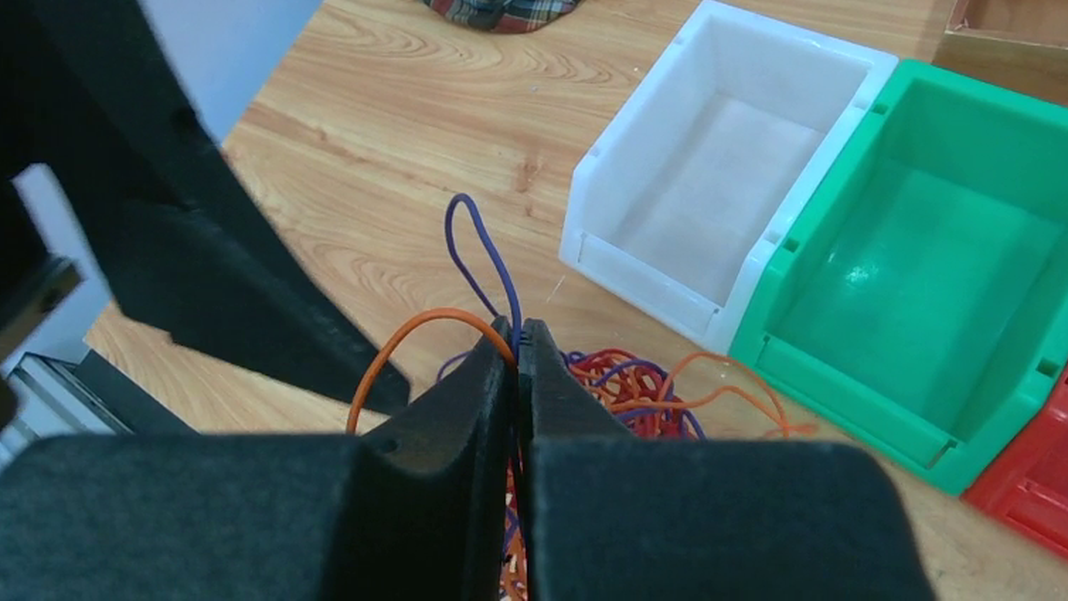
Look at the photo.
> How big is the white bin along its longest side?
It's 18.4 cm long.
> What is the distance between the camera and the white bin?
Somewhere near 41.6 cm.
